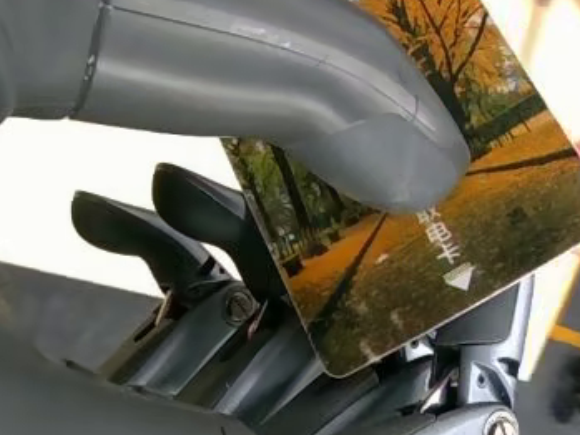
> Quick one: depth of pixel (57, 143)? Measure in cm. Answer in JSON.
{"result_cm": 34}
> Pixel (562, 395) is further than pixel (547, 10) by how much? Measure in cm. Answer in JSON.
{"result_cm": 178}
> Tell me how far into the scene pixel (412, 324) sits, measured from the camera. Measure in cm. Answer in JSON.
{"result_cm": 12}
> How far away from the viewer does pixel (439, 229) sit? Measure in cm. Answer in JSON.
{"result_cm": 13}
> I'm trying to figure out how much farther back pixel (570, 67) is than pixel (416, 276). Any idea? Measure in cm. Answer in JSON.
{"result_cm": 42}
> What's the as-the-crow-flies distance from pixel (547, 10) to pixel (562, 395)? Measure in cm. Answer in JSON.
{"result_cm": 207}
